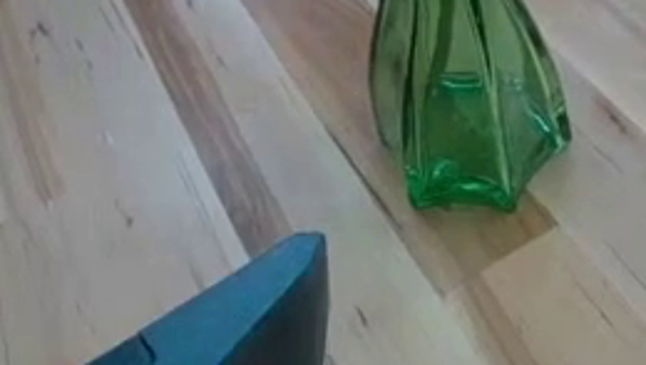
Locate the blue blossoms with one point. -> Blue blossoms not visible.
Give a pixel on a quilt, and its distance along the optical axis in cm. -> No quilt visible.
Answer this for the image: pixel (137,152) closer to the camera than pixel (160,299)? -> Nope.
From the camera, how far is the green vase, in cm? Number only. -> 21.3
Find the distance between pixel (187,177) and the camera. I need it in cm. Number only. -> 30.0
